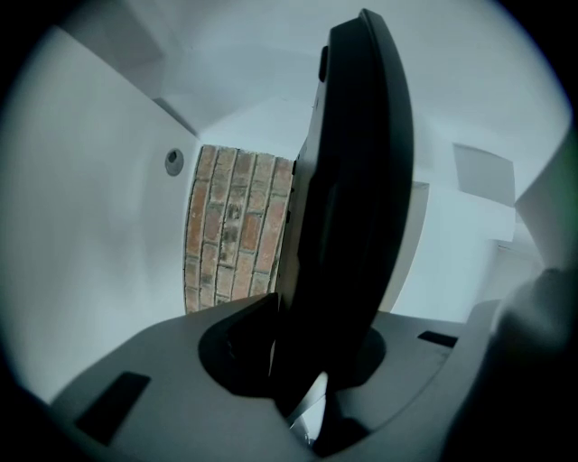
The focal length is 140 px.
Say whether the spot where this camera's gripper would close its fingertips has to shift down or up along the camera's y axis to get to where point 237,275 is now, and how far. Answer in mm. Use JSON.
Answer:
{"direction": "down", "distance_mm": 120}

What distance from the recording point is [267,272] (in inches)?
19.64

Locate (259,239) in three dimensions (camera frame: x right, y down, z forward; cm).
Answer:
(-10.8, 3.3, 47.5)

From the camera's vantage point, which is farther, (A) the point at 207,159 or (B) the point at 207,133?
(A) the point at 207,159

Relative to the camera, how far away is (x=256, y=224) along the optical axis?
18.30 inches

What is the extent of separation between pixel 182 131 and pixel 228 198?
25.4cm

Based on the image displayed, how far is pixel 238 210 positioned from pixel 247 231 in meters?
0.077

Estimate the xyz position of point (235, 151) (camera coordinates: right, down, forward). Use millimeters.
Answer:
(-190, -274, 414)

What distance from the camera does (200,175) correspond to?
0.411 meters

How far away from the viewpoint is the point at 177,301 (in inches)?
16.57

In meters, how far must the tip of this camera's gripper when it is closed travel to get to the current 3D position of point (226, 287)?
0.492

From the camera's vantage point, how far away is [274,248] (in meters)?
0.487

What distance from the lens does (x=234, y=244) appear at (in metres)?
0.466

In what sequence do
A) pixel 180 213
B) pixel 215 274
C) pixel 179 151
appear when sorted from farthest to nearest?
pixel 215 274, pixel 180 213, pixel 179 151

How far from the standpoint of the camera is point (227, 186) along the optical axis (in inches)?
16.93

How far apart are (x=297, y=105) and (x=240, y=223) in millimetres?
379

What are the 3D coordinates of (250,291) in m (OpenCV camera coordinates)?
(-0.158, 0.246, 0.504)

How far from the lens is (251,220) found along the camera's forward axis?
46.0 centimetres

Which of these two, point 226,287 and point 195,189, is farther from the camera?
point 226,287

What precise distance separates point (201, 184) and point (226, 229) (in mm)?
183

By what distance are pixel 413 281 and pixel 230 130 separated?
2.610ft

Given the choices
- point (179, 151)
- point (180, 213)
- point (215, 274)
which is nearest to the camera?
point (179, 151)

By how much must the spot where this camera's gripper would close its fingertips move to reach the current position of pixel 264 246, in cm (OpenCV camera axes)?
(-10.2, 0.6, 37.2)

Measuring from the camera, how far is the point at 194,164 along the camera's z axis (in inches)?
15.32

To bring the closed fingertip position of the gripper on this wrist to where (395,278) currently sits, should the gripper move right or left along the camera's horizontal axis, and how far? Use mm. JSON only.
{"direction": "right", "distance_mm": 407}

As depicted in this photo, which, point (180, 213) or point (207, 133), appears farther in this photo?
point (180, 213)

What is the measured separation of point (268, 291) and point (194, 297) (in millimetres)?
328
